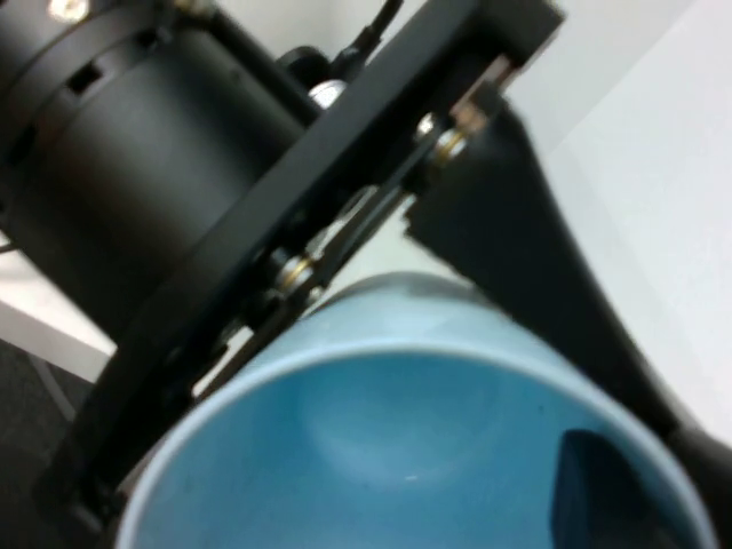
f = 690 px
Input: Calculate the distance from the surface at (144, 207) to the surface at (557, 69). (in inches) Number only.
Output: 29
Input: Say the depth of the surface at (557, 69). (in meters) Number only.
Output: 0.78
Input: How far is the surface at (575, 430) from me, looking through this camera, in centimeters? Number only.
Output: 11
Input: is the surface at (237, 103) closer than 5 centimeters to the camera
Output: no
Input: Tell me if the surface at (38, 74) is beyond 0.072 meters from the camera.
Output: yes
